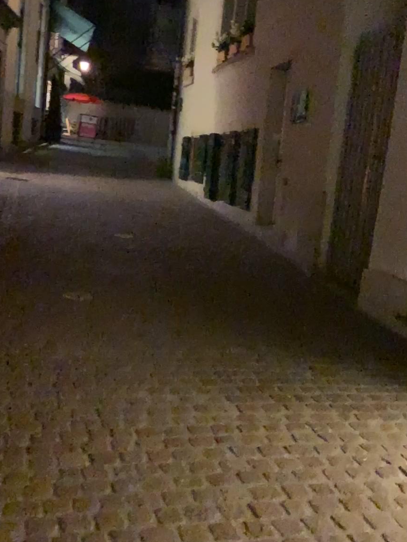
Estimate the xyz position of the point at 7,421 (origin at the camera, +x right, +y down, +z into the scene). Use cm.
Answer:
(-80, 62, 308)

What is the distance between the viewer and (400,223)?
4.91m

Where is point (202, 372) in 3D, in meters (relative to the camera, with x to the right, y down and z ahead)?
(-0.01, 0.52, 3.83)

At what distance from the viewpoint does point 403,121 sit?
497cm

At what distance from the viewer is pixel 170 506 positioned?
2.51m

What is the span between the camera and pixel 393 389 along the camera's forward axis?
12.4ft

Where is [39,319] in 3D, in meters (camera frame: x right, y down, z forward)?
(-0.99, 0.29, 4.52)

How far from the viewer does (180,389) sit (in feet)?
11.7

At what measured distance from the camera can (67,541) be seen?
2271 mm

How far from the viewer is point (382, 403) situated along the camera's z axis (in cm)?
358

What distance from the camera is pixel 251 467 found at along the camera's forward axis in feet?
9.27

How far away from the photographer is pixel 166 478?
270cm
